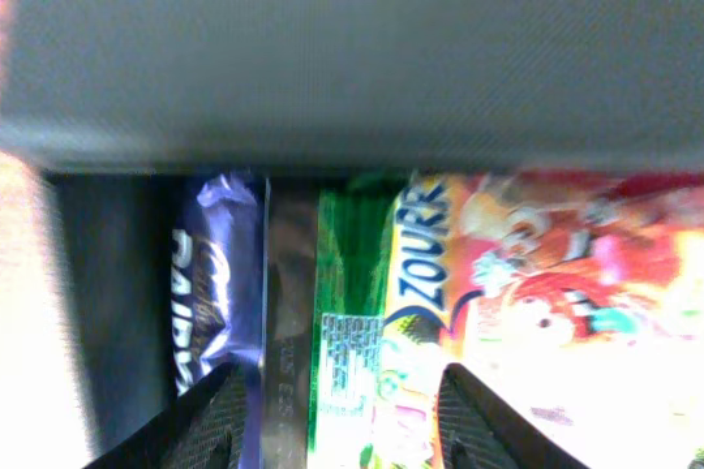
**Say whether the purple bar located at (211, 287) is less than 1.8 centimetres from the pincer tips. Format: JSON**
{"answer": false}

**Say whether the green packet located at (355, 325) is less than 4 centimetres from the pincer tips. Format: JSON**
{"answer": true}

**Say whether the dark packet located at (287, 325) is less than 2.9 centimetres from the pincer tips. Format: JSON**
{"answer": true}

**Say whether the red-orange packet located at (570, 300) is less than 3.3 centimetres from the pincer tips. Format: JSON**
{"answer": false}

